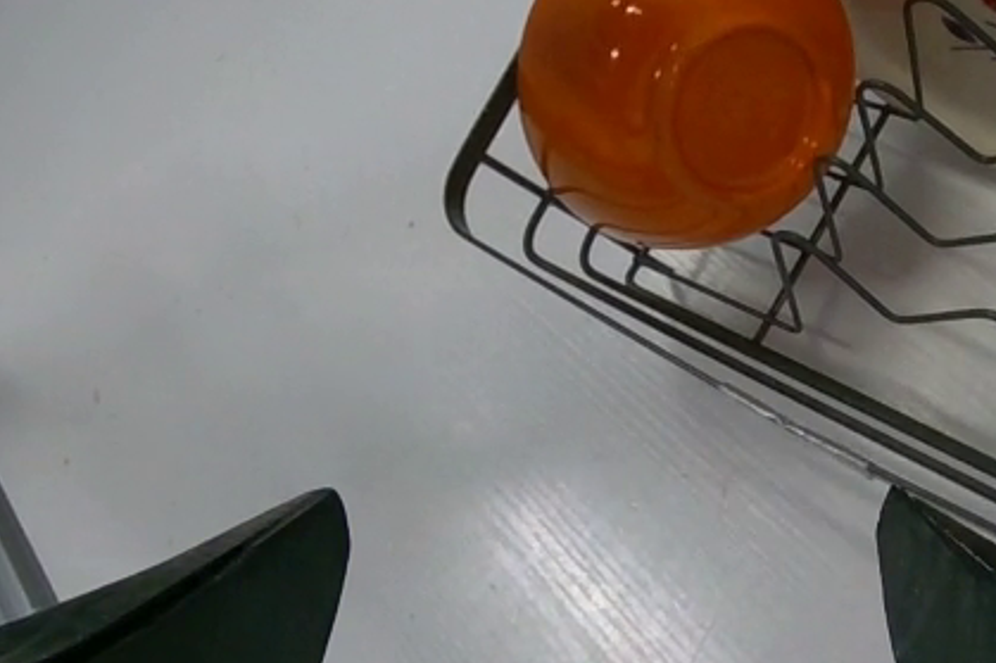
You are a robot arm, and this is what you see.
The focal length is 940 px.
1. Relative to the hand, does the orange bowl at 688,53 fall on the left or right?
right
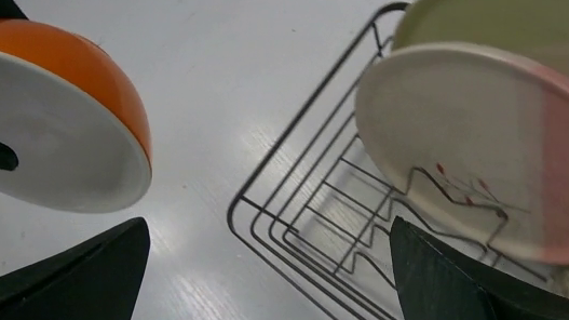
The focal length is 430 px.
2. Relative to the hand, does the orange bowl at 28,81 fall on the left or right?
left
